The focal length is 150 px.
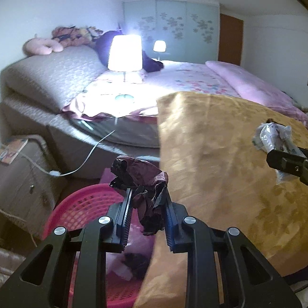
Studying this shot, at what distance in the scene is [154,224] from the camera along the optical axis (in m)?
0.103

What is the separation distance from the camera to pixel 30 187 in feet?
1.710

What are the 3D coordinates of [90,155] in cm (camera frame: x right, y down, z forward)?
(-32.1, 0.7, 70.1)

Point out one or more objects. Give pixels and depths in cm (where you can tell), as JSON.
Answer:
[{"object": "crumpled dark maroon wrapper", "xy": [143, 182], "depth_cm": 12.2}, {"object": "pink plastic basket", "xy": [79, 209], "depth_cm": 23.6}, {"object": "brown cabinet", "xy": [13, 175]}, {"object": "lit table lamp", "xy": [125, 53], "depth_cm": 55.0}, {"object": "wardrobe", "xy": [169, 28]}]

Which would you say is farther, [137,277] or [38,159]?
[38,159]

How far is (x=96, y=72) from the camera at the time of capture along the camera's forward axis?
3.267 feet

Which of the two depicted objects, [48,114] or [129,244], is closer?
[129,244]

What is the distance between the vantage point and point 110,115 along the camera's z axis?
26.07 inches

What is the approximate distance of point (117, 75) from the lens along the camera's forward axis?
970 millimetres

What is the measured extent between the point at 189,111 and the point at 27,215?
824 millimetres

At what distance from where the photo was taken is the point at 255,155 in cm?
22.0

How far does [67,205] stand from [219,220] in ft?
0.784

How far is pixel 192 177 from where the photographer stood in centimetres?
18.9

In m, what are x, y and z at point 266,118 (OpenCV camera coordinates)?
(0.353, -0.112, 0.344)

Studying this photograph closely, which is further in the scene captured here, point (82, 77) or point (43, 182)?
point (82, 77)

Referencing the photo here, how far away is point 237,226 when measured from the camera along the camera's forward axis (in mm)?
133

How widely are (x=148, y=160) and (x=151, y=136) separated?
11.2cm

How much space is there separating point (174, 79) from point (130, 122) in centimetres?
65.1
